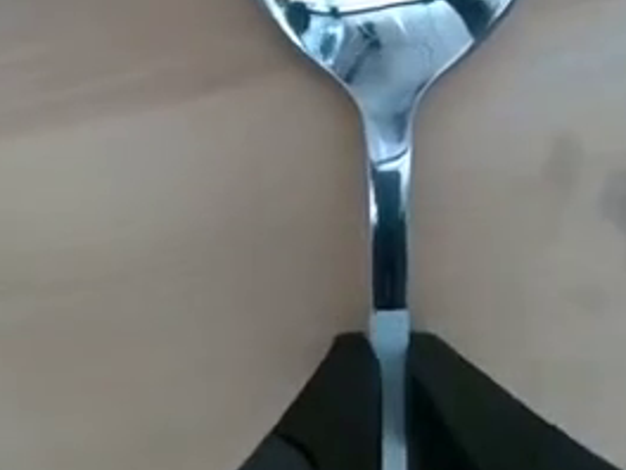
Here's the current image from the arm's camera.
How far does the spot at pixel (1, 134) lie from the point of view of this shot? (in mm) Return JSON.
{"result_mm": 97}

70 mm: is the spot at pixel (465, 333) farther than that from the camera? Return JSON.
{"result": true}

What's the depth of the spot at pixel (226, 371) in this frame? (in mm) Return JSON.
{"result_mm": 102}

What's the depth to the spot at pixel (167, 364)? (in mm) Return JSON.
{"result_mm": 101}

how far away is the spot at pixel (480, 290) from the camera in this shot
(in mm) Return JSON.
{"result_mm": 100}

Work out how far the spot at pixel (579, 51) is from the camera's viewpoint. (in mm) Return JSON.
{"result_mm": 97}

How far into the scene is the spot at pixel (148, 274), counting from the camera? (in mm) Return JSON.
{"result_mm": 100}

